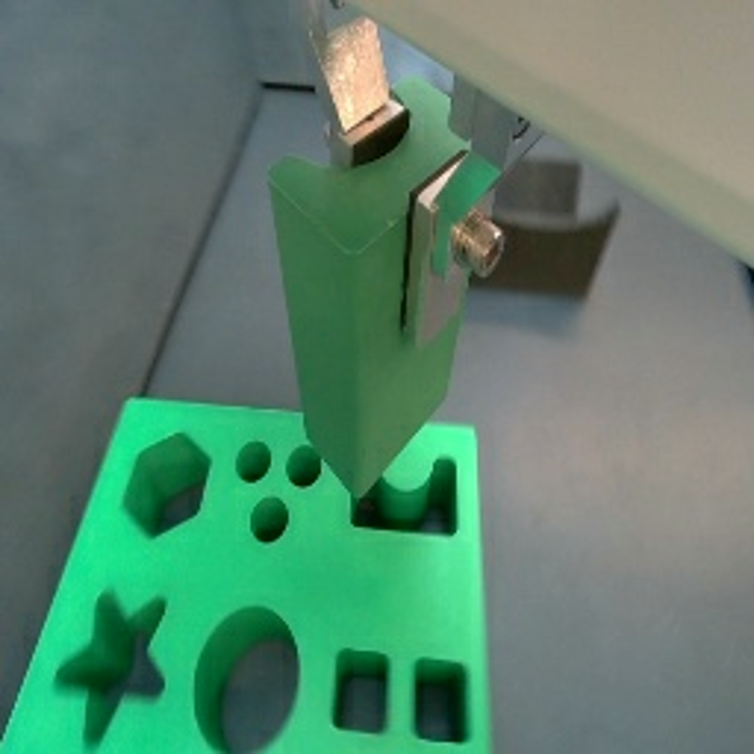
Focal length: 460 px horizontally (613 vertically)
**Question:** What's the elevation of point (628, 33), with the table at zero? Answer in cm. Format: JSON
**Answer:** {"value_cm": 27.3}

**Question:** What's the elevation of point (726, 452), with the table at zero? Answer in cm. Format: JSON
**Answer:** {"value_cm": 0.0}

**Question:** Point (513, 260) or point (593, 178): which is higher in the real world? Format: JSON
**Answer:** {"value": "point (513, 260)"}

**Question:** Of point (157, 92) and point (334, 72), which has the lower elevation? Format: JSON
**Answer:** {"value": "point (157, 92)"}

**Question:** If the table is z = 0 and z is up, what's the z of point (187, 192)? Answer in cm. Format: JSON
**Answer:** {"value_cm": 2.9}

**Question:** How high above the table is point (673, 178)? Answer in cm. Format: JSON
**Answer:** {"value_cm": 26.4}

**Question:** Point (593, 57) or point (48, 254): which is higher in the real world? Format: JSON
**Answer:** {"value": "point (593, 57)"}

